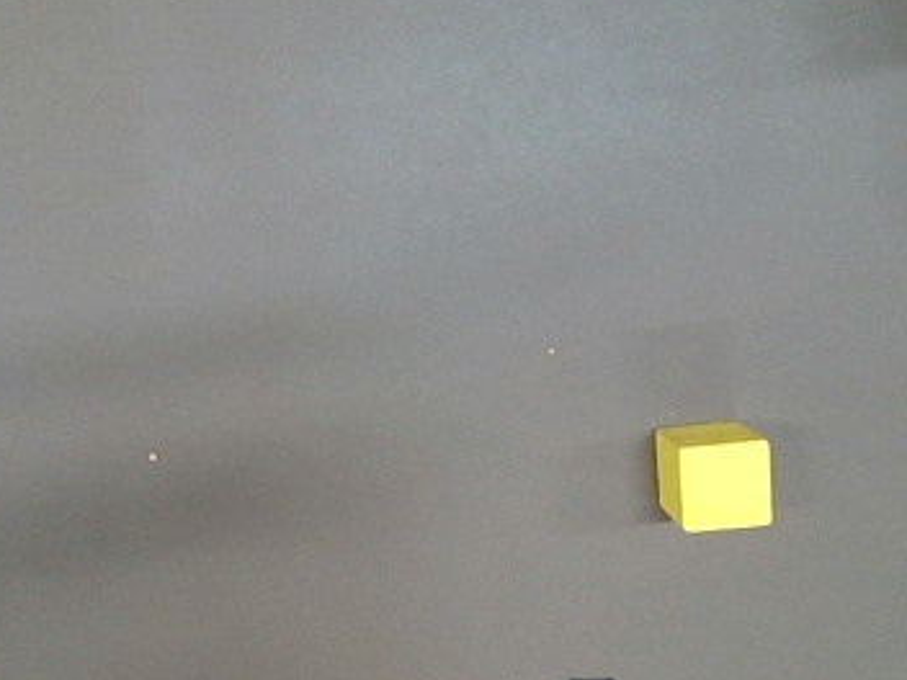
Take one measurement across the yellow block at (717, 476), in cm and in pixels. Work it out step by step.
Actual size: about 6.1 cm
Endpoints: (658, 482), (771, 471)
Size in pixels = sqrt((771 - 658)^2 + (482 - 471)^2) = 114 px
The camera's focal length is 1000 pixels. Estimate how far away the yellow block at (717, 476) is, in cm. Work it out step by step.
Depth = focal length * actual size / size in pixels = 1000 * 6.1 / 114 = 53.5 cm
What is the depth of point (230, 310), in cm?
59.2
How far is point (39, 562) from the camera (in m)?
0.618
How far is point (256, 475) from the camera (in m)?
0.606
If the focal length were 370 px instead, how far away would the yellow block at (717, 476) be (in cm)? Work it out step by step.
Depth = focal length * actual size / size in pixels = 370 * 6.1 / 114 = 19.8 cm
